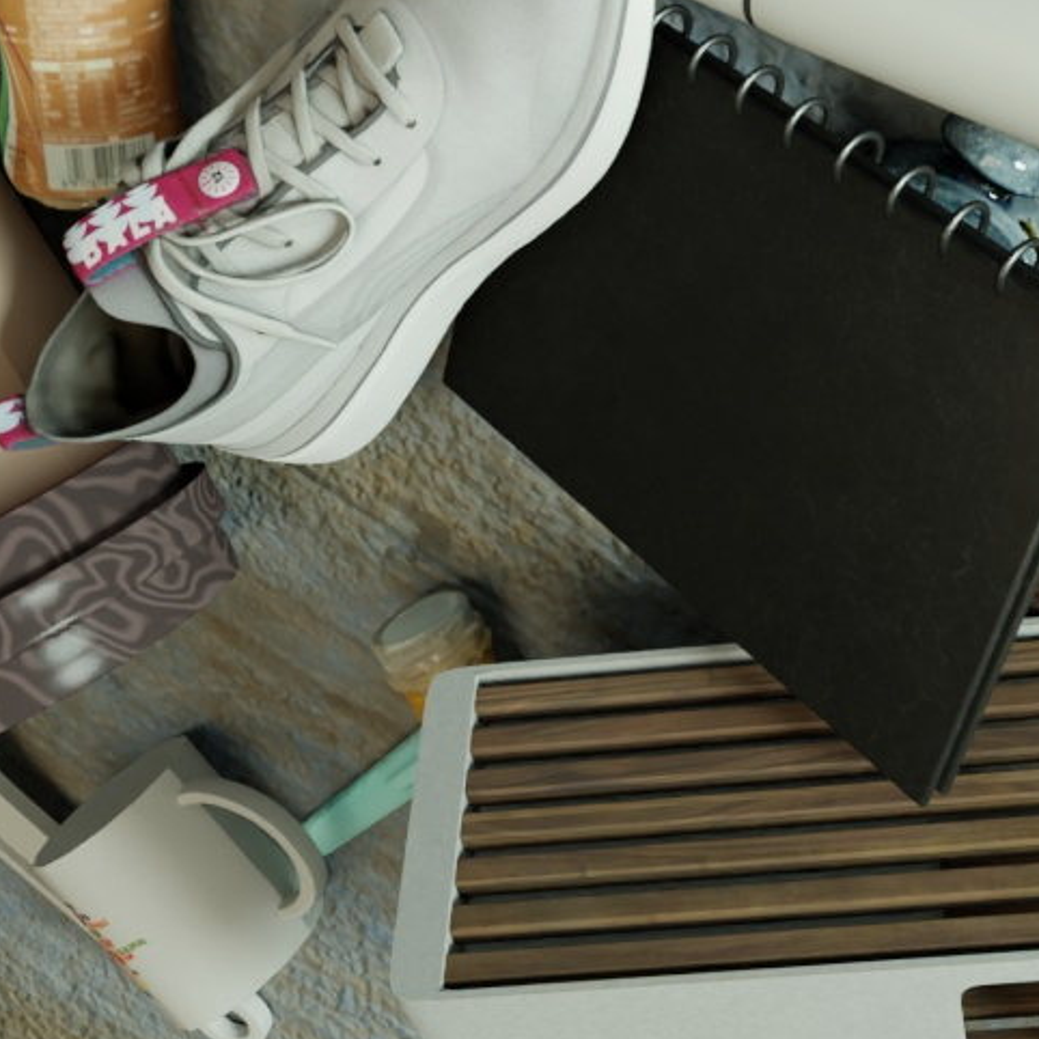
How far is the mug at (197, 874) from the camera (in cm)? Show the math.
Opposite edges: (59, 825), (266, 1038)
Real span ~ 11.9 cm
Apparent span = sqrt((266 - 59)**2 + (1038 - 825)**2) = 297 px
Focal length ~ 1980 px
Depth = focal length * real span / apparent span = 1980 * 11.9 / 297 = 79.3 cm
